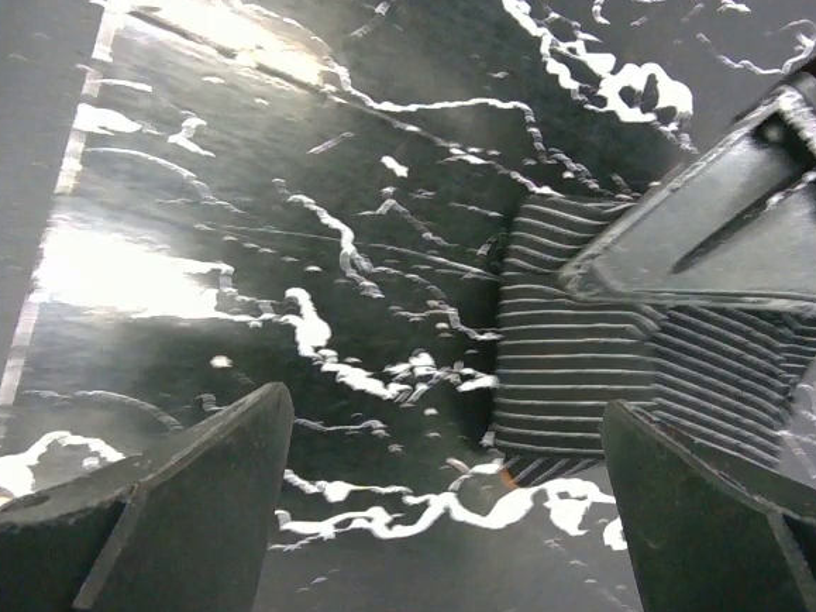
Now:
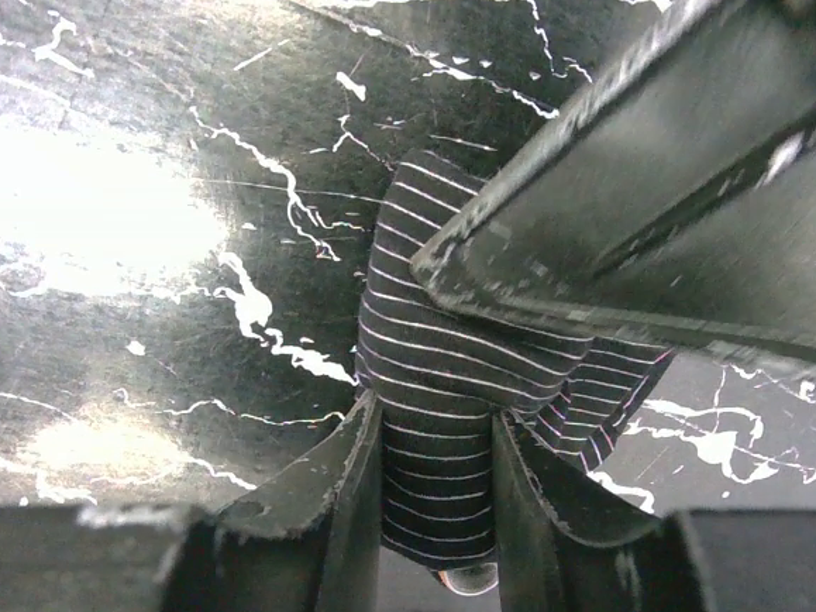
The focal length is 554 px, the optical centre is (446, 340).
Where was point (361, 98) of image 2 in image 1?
[400, 175]
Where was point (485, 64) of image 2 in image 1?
[494, 152]
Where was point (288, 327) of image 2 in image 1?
[338, 348]
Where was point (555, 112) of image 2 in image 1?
[546, 187]
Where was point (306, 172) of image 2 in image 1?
[358, 228]
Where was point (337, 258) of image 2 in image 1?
[379, 295]
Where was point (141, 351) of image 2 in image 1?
[224, 364]
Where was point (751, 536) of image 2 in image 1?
on the gripper
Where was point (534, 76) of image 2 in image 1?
[530, 162]
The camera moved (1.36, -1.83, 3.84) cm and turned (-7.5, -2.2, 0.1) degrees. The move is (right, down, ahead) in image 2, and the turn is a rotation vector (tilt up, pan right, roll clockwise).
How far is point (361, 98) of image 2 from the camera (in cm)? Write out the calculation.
Same point in image 1: (400, 175)
Lens distortion: small
Corrected for the turn = (400, 175) rotated by (7.5, 2.2, -0.1) degrees = (419, 93)
Parallax in x = 419 - 361 = 58 px
Pixels from centre = 419 - 446 = -27 px
Depth = (focal length × move right - pixels from centre × move ahead) / parallax = (554 × 1.36 - (-27) × 3.84) / 58 = (753.44 - (-103.68)) / 58 = 857.12 / 58 = 14.8 cm
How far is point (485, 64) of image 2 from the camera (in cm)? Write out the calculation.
Same point in image 1: (494, 152)
Lens distortion: small
Corrected for the turn = (494, 152) rotated by (7.5, 2.2, -0.1) degrees = (518, 66)
Parallax in x = 518 - 485 = 33 px
Pixels from centre = 518 - 446 = 72 px
Depth = (focal length × move right - pixels from centre × move ahead) / parallax = (554 × 1.36 - 72 × 3.84) / 33 = (753.44 - 276.48) / 33 = 476.96 / 33 = 14.5 cm
